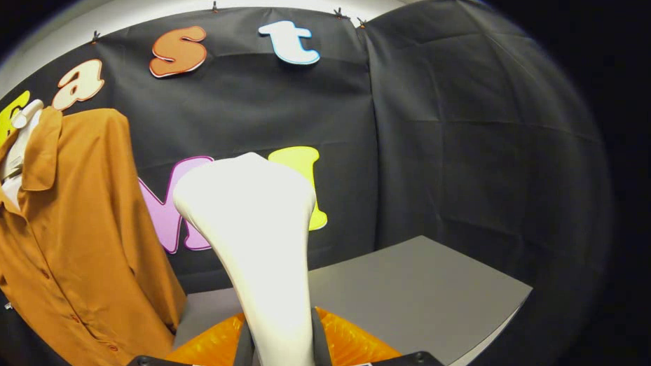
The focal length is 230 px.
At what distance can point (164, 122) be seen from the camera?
1.776 ft

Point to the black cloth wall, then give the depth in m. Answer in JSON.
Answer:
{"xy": [460, 129], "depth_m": 0.667}

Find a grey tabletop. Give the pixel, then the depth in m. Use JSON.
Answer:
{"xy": [412, 297], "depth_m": 0.291}

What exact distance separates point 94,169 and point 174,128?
1.469 feet

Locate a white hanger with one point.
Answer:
(19,138)

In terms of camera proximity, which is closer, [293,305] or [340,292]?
[293,305]

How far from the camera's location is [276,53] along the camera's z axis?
2.222 ft

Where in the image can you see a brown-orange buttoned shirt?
[75, 249]

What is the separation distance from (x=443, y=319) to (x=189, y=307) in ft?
1.311

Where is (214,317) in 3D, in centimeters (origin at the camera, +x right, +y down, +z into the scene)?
(-16.0, 23.0, 25.8)

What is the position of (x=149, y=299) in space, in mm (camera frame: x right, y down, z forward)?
(-229, 171, 199)

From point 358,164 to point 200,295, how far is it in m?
0.736

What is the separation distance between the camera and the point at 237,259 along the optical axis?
0.106m

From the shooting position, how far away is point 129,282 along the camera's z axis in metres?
0.179

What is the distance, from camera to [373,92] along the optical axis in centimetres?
88.7

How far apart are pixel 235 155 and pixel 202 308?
1.695 feet

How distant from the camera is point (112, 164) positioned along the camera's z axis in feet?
0.638

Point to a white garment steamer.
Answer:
(256, 249)

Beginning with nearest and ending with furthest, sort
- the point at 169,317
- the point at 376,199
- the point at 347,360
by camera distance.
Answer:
the point at 347,360
the point at 169,317
the point at 376,199

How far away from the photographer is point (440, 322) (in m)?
0.229

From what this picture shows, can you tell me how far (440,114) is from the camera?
0.714m

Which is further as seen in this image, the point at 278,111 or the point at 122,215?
the point at 278,111
